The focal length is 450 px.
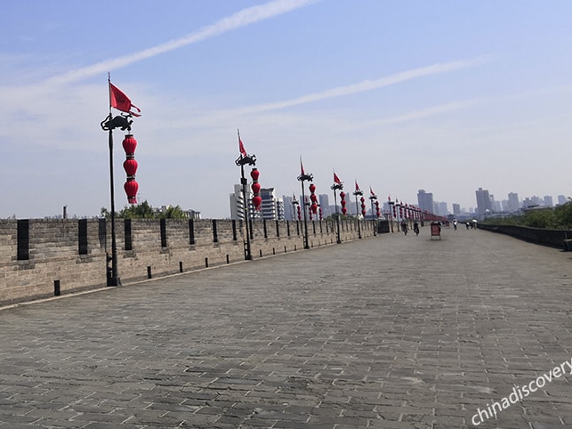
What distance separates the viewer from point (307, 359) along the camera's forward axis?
530cm

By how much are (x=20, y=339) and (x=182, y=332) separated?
2484mm

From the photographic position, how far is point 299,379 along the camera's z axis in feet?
14.9

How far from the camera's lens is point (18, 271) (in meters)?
11.0

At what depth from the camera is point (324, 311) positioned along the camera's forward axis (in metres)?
8.56

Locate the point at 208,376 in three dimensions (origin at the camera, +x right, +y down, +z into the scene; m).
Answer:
(-0.82, 1.71, 4.74)

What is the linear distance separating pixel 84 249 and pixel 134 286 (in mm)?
1898

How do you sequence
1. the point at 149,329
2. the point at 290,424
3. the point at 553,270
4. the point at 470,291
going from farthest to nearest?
the point at 553,270, the point at 470,291, the point at 149,329, the point at 290,424

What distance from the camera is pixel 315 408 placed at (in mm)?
3778

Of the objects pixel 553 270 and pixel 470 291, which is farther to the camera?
pixel 553 270

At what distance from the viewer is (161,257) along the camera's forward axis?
1715 cm

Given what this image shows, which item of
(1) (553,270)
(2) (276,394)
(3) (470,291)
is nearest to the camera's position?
(2) (276,394)

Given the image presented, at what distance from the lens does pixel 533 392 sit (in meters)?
4.10

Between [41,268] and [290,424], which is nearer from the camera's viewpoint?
[290,424]

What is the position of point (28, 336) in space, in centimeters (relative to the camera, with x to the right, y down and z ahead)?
(-405, 193, 696)

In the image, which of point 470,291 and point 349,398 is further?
point 470,291

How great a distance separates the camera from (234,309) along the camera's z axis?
29.7 ft

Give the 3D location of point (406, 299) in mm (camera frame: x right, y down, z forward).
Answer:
(2523, 1778, 9535)

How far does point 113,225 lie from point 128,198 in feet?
3.52

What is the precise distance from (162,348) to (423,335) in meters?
3.58

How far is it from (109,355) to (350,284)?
7.94 m

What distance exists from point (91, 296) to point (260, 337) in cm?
733

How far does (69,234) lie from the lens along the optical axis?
1306cm
